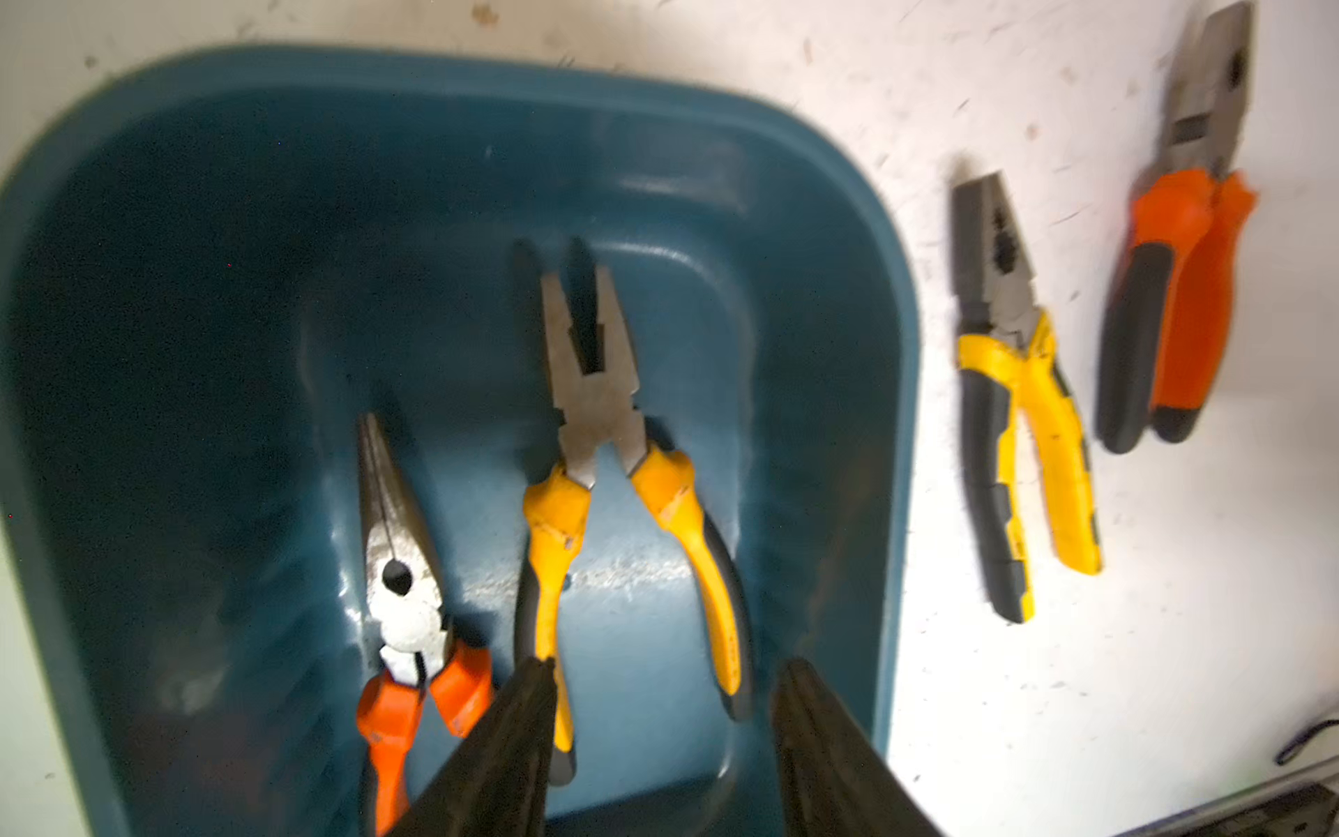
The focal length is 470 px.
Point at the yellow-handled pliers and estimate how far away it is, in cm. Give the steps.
Pixel: (1006, 344)
Edges: (962, 403), (1069, 389)
Size in pixels = √((1069 − 962)² + (403 − 389)²) = 108 px
Real size ≈ 4.1 cm
Depth = focal length × real size ÷ size in pixels = 470 × 4.1 ÷ 108 = 17.8 cm
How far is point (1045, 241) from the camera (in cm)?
19.0
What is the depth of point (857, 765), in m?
0.07
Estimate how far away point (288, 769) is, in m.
0.12
